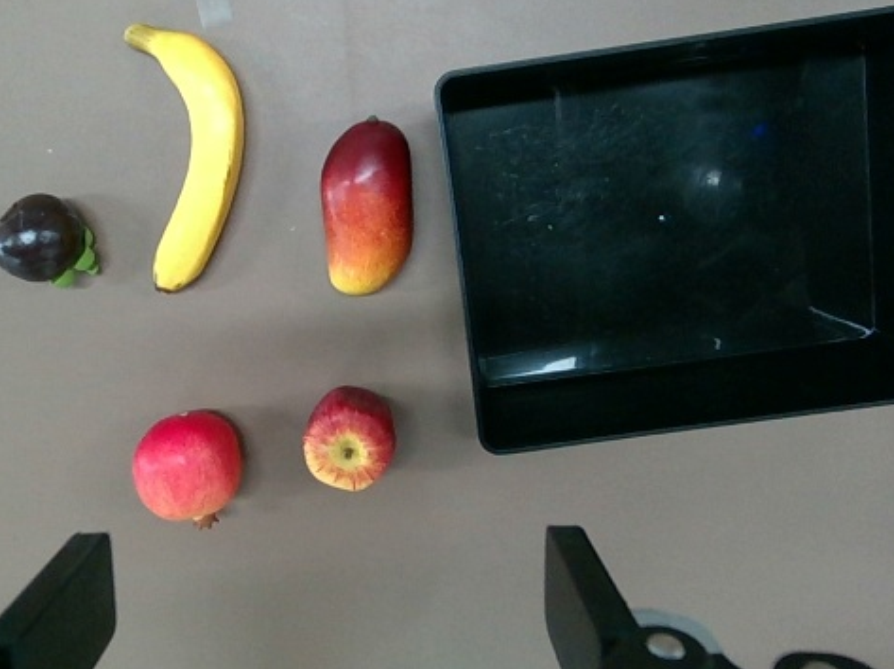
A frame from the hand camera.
Moving the evenly red round fruit at (188, 467) horizontally to reach the apple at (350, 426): right or left?
=> right
Using the evenly red round fruit at (188, 467) as the origin, is the banana up or down along the image's vertical axis?
=> up
Going by the photo, to move the banana to where the apple is, would you go right or left?
=> right
